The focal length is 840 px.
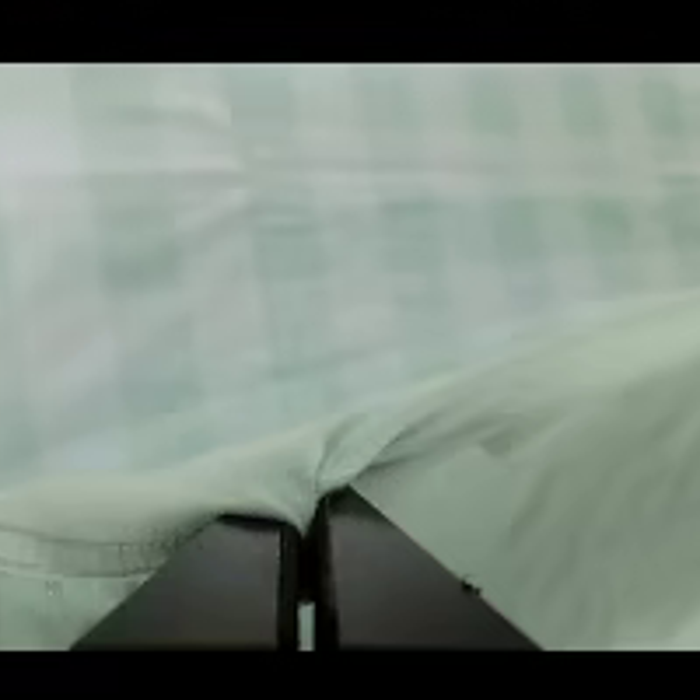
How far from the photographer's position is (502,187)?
50.9cm

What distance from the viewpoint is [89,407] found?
361 mm

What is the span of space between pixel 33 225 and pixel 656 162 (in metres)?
0.415

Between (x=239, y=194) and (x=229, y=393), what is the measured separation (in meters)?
0.101

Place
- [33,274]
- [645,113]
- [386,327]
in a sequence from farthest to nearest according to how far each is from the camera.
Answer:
[645,113], [386,327], [33,274]

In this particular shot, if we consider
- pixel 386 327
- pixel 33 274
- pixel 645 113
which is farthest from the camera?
pixel 645 113

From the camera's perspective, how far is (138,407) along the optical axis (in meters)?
0.372

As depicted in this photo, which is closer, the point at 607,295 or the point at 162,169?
the point at 162,169

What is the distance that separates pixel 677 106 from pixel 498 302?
230 millimetres

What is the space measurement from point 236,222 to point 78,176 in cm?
7.8

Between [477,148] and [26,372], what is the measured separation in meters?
0.292

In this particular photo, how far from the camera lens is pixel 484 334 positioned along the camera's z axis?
19.00 inches

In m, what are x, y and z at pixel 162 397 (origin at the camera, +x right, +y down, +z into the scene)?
(-0.085, 0.021, 0.379)

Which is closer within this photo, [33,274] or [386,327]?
[33,274]

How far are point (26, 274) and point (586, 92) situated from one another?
38.0 cm

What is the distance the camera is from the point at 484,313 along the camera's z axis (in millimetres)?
485

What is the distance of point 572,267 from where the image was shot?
0.527 m

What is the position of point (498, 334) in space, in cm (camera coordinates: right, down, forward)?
(8.5, -0.9, 48.8)

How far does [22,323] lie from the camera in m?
0.354

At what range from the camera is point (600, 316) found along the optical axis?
1.745 feet

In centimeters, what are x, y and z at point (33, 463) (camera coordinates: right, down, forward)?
(-13.2, 4.7, 34.5)

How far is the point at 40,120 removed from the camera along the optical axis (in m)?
0.374

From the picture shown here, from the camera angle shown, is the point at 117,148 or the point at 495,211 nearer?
the point at 117,148
